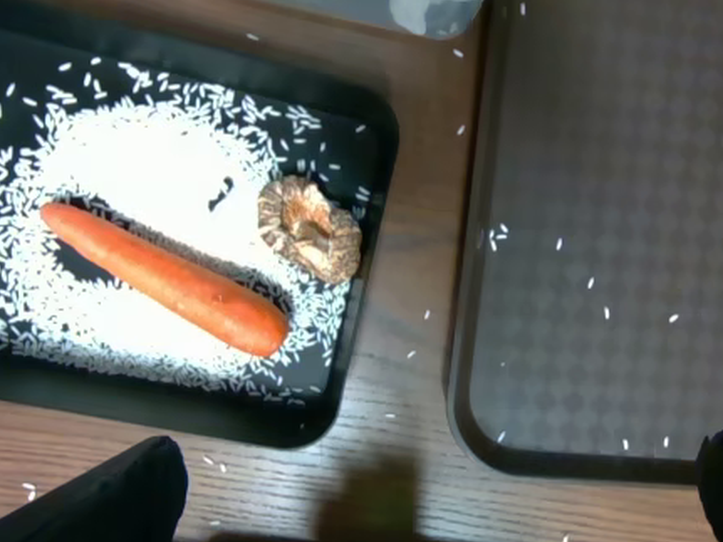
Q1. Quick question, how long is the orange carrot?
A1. 5.5 inches

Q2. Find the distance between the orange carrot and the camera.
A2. 10.8 inches

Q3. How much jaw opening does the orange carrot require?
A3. 0.9 inches

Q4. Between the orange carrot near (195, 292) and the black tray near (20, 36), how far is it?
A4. 6.5 inches

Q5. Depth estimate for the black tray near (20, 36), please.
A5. 11.1 inches

